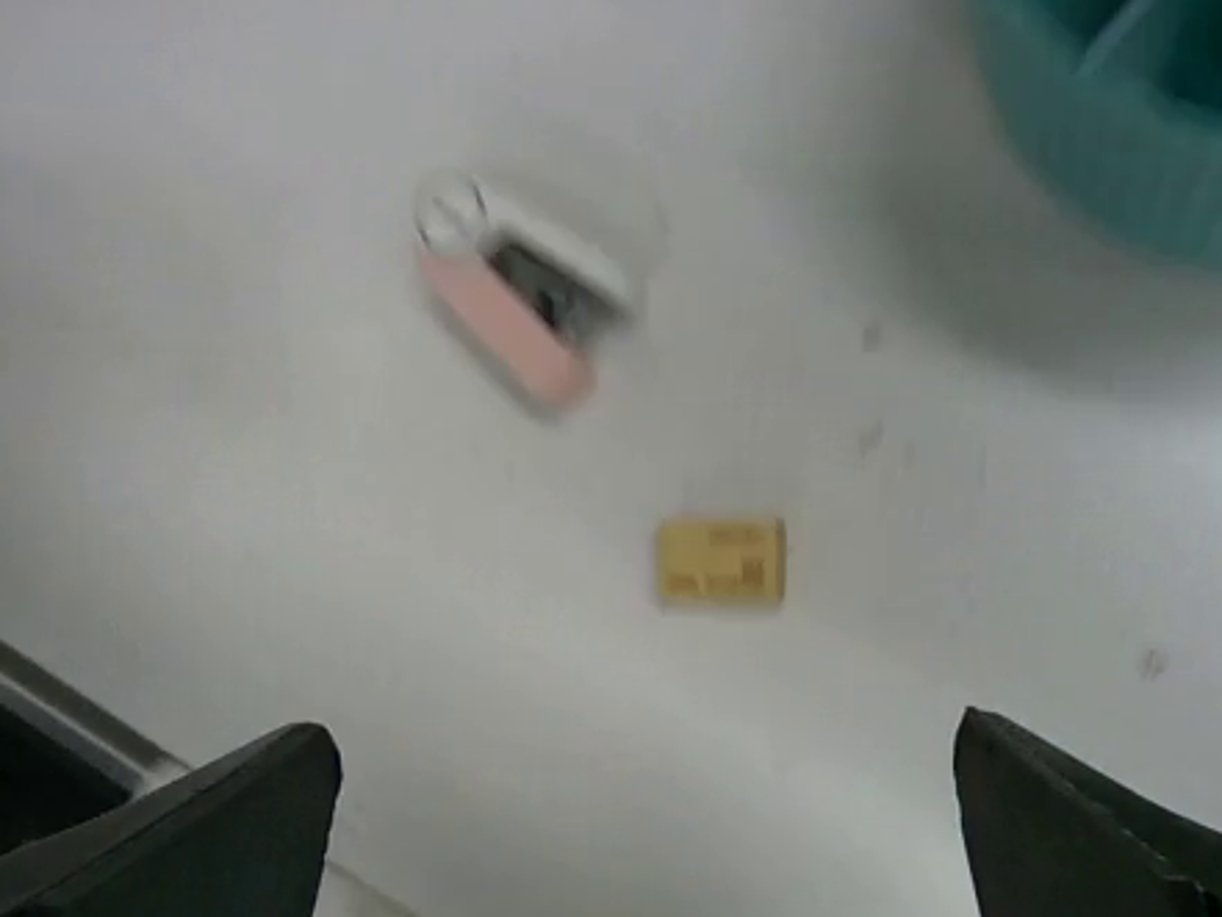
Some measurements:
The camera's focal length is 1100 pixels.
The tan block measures 0.023 m across.
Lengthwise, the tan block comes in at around 0.036 m.
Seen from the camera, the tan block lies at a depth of 0.289 m.
